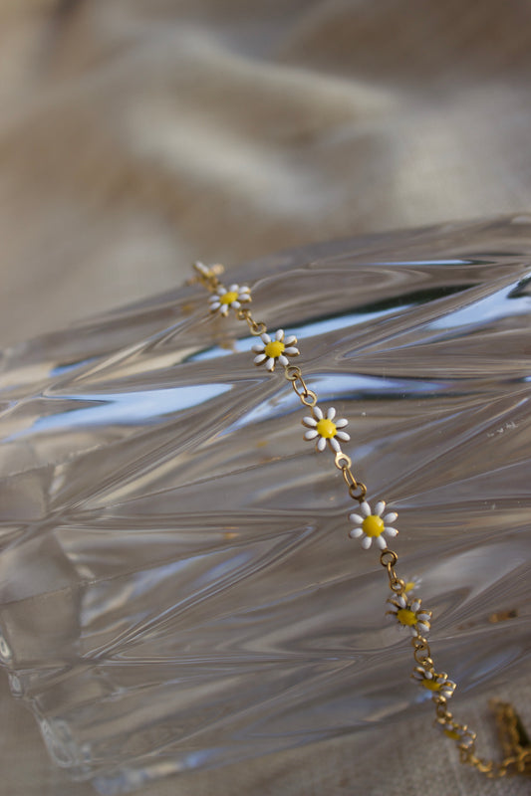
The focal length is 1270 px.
* **lens-to-linked flower chain at column 366, row 525 distance:** 172 mm
* **the enamel flower at column 373, row 524 depth:** 172 mm
* **breadth of the linked flower chain at column 366, row 525:** 7 mm
* **d(the daisy flower charm at column 326, row 429, the linked flower chain at column 366, row 525):** 14 mm
